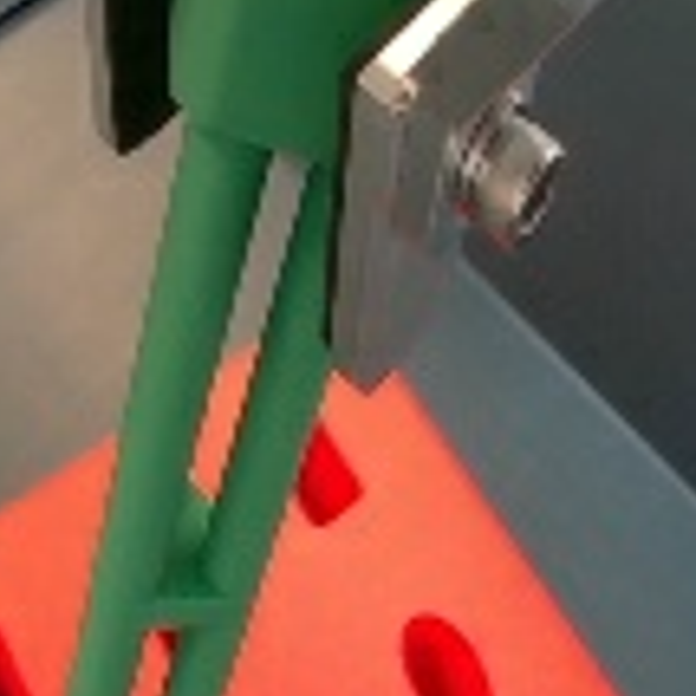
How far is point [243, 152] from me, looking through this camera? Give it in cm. about 13.5 cm
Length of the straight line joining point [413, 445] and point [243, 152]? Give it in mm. about 271 mm
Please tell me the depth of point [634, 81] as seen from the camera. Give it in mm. about 452 mm
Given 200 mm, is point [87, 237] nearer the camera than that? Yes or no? no
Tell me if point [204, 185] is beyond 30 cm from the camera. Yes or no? no
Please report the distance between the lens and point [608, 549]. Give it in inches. about 18.1 in
